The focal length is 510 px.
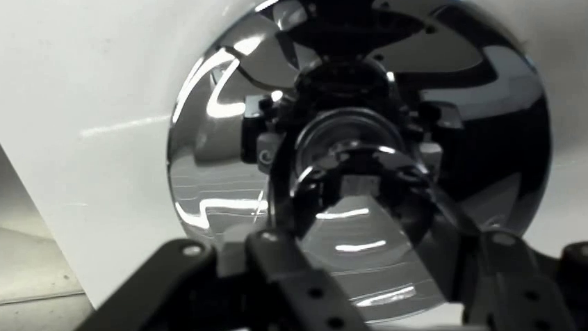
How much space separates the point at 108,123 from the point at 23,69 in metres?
0.04

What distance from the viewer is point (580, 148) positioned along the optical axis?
0.20 m

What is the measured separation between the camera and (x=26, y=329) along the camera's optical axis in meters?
0.51

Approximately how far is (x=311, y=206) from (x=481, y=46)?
0.08 metres

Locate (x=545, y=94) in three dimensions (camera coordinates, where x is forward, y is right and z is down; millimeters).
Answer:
(193, 91, -26)

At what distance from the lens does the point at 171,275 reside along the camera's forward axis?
0.11m

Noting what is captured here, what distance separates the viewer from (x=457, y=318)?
25.3 centimetres

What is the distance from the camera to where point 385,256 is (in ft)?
0.63

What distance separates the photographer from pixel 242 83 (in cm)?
17.5

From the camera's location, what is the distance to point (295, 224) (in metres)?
0.14

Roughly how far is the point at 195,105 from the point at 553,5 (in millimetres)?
125

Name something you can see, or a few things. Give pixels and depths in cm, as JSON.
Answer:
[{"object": "lid", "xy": [366, 34], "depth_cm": 17.0}]

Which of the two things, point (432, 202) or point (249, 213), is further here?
point (249, 213)

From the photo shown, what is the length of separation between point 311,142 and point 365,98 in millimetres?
24

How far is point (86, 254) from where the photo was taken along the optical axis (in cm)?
23.9

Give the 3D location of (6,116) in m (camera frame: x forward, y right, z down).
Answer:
(0.200, -0.117, -0.020)

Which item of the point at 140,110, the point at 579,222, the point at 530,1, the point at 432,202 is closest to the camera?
the point at 432,202

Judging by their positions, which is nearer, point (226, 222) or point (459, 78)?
point (459, 78)
